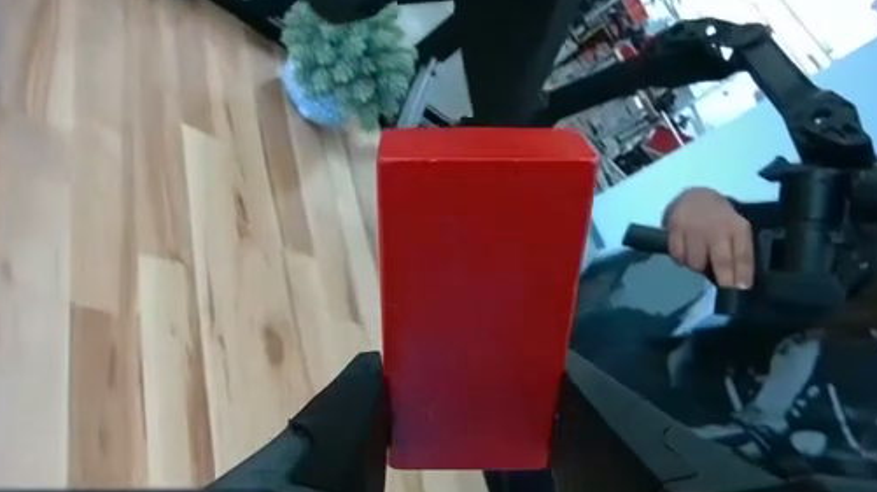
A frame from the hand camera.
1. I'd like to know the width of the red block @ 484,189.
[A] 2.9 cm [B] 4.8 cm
A
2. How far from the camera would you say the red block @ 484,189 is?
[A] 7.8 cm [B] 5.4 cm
A
